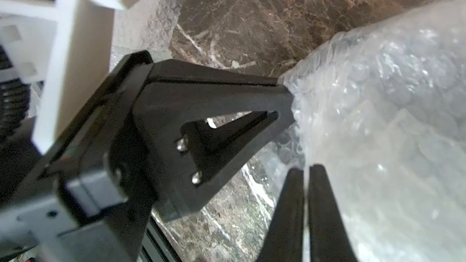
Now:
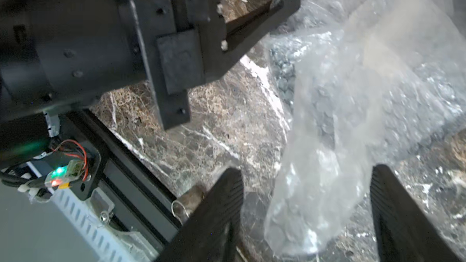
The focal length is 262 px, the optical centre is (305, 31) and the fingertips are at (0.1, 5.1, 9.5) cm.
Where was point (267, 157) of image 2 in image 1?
[253, 244]
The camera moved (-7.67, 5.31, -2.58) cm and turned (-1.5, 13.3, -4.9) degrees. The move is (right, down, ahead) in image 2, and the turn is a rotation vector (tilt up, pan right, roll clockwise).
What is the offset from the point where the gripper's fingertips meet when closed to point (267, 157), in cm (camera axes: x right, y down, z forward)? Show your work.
Match in image 1: (253, 244)
Lens distortion: small
Without the rotation = (253, 244) rotated by (1.5, -13.3, 4.9) degrees = (168, 242)
Shift in x = 168 − 267 = -99 px
Pixels from centre = 168 − 305 = -137 px
Depth = (focal length × move right − pixels from centre × move ahead) ÷ shift = (262 × (-7.67) − (-137) × (-2.58)) ÷ (-99) = (-2009.54 − 353.46) ÷ (-99) = -2363 ÷ (-99) = 23.9 cm
Right of the camera ≈ -3.4 cm
Down from the camera ≈ 10.7 cm
From the fingertips = (right, down, depth) − fingertips = (-3.4, 10.7, 23.9) − (0.1, 5.1, 9.5) = (-3.5, 5.6, 14.4) cm
Would closing now pinch that exact spot? no
